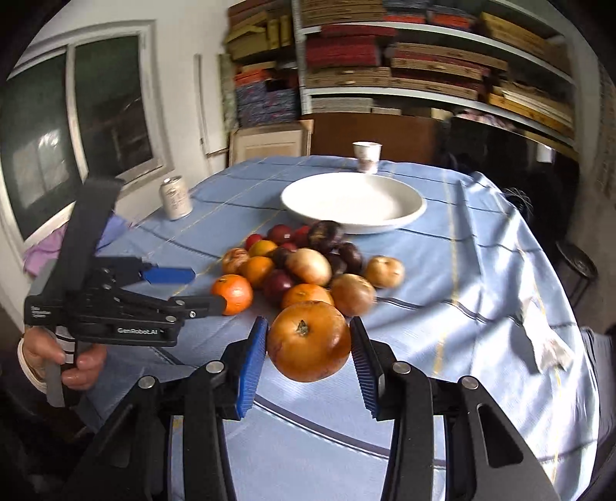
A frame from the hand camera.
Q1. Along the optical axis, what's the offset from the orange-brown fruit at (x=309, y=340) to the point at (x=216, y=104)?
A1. 126.4cm

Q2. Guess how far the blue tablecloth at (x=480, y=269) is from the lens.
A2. 25.1cm

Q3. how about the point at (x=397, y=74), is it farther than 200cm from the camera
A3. Nope

